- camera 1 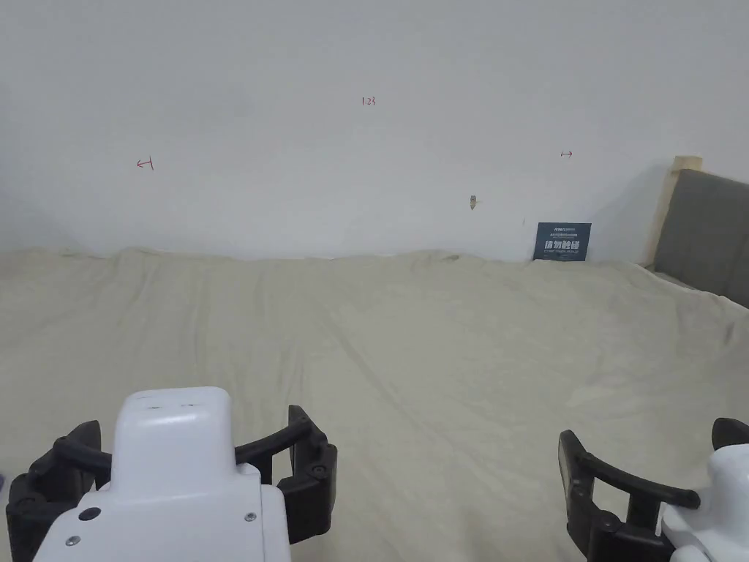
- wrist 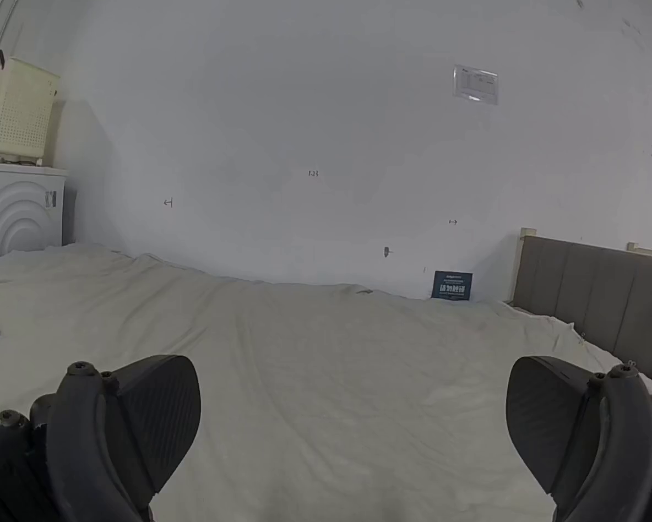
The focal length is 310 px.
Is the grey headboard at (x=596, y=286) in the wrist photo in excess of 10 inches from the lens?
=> yes
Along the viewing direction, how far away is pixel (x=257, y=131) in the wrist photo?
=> 47.5 inches
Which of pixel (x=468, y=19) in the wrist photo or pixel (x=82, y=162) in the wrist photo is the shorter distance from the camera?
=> pixel (x=468, y=19) in the wrist photo
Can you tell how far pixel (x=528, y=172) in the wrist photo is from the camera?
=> 46.5 inches
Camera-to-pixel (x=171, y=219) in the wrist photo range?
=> 50.8 inches
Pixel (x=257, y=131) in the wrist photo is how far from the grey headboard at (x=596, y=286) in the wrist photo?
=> 52.9 inches
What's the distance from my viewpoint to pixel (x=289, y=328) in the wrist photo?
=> 31.6 inches
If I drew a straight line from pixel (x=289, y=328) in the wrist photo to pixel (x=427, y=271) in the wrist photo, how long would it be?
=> 27.9 inches
